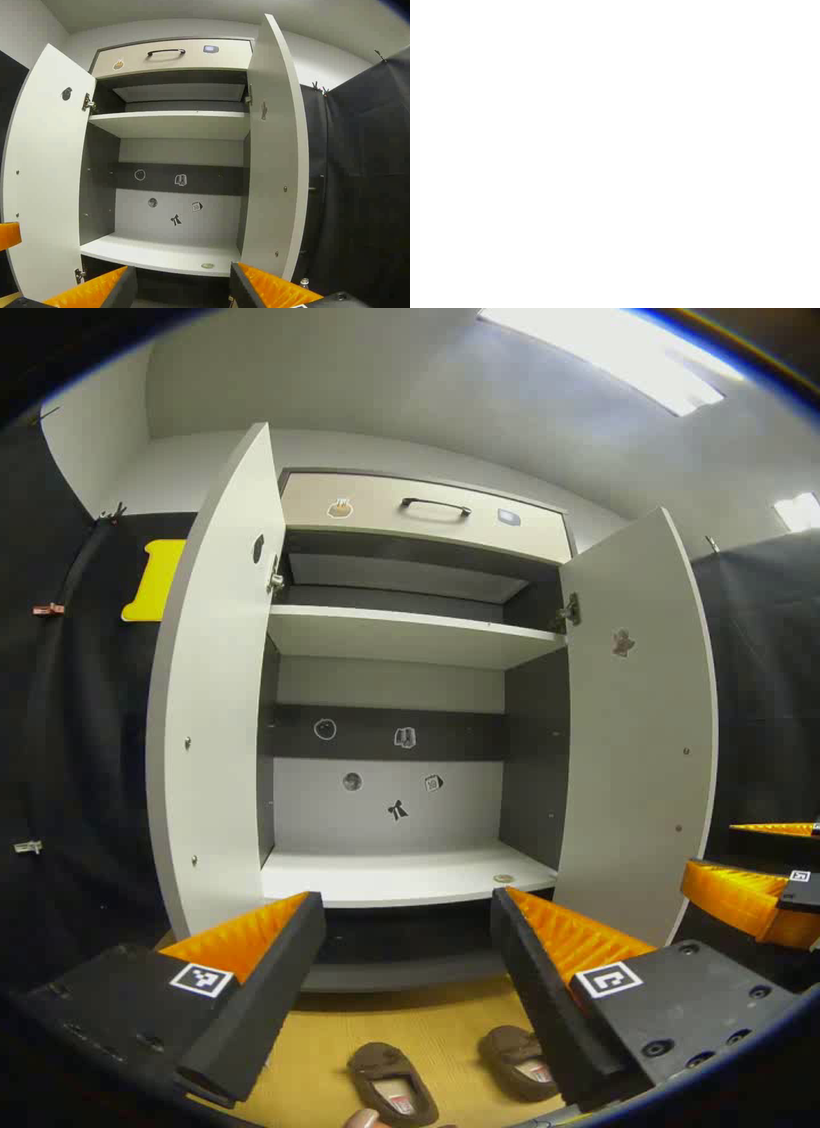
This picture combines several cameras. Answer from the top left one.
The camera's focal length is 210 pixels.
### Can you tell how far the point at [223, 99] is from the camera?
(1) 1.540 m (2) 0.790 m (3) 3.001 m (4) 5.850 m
(2) 0.790 m

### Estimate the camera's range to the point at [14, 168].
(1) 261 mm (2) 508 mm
(1) 261 mm

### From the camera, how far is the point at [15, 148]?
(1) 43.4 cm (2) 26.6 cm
(2) 26.6 cm

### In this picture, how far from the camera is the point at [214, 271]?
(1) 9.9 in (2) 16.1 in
(2) 16.1 in

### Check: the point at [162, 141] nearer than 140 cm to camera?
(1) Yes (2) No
(1) Yes

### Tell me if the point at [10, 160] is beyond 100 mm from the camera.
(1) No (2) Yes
(2) Yes

